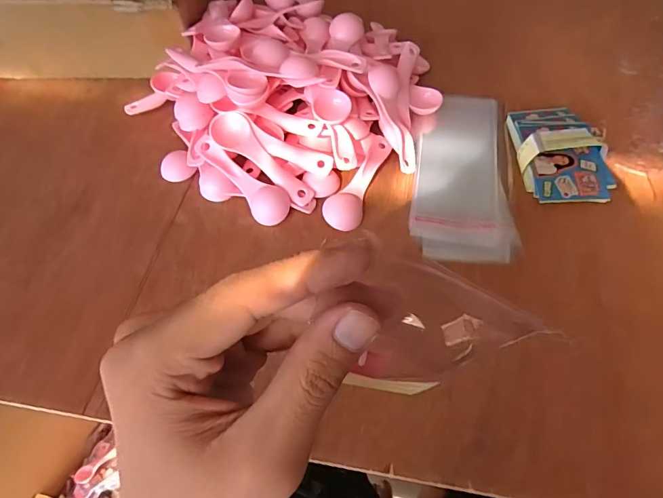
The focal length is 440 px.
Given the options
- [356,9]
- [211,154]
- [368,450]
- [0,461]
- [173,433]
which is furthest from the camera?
[0,461]

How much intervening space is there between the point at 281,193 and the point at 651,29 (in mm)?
494

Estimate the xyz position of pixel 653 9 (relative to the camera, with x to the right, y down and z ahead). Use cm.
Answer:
(39.9, -29.7, 54.4)

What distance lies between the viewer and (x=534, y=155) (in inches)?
15.39

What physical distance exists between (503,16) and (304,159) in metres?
0.367

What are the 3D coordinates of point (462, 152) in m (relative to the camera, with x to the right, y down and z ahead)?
(0.128, -0.094, 0.429)

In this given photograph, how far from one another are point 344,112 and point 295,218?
0.368ft

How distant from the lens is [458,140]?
441 millimetres

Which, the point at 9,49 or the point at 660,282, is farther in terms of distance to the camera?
the point at 9,49

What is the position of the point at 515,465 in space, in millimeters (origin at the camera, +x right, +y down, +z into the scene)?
(117, 138, 279)

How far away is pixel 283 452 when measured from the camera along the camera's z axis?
0.129m

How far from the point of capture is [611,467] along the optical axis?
271 millimetres

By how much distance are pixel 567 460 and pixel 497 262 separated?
0.150m

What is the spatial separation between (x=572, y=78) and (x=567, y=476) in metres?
0.410

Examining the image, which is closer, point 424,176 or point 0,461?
point 424,176

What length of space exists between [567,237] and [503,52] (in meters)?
0.271

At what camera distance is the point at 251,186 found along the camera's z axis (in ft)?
1.319

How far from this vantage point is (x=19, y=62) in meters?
0.535

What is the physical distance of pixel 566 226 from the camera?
1.224 feet

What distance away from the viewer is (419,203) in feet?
1.290

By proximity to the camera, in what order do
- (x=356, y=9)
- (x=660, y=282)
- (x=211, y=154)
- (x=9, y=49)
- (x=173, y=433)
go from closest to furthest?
(x=173, y=433), (x=660, y=282), (x=211, y=154), (x=9, y=49), (x=356, y=9)

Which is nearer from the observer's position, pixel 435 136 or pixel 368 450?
pixel 368 450

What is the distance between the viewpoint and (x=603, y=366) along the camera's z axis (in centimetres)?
30.8
